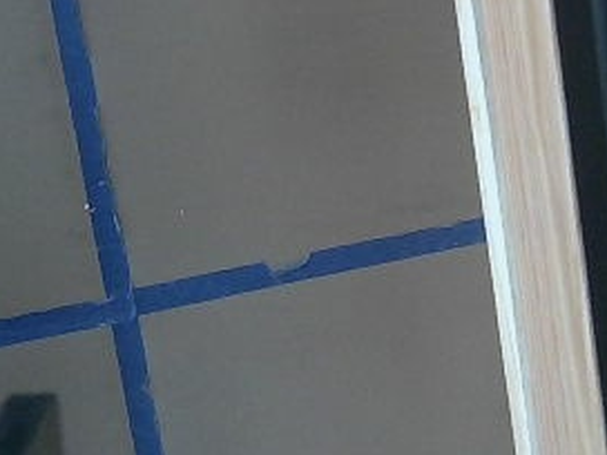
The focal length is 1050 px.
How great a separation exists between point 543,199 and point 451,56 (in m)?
0.072

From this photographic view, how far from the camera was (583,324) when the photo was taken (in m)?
0.334

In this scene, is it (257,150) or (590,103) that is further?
(257,150)

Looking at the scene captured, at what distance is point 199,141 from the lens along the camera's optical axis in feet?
1.232

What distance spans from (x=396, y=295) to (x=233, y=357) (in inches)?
2.59

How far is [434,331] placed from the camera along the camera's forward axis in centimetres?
40.4

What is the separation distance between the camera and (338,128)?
38.5cm

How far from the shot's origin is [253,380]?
39.1cm

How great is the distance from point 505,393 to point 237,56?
0.168 m

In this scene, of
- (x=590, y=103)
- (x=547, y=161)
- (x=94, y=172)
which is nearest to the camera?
(x=590, y=103)

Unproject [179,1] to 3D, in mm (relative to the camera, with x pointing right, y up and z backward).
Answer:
(-44, 81, -368)

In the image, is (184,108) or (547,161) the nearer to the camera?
(547,161)

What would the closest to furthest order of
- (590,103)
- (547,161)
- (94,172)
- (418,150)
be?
1. (590,103)
2. (547,161)
3. (94,172)
4. (418,150)

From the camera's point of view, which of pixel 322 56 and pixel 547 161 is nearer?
pixel 547 161

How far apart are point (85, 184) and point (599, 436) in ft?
0.632

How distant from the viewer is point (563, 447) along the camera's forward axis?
1.224 ft

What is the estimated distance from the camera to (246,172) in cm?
38.0

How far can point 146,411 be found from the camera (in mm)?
384

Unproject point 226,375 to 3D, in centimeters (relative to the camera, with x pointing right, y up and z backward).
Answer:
(-2.8, -5.5, -38.9)

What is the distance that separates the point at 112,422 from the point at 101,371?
20 millimetres

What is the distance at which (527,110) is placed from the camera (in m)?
0.349

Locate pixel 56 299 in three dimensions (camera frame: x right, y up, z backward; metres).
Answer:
(-0.088, -0.026, -0.373)

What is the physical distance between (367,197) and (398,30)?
0.208 feet
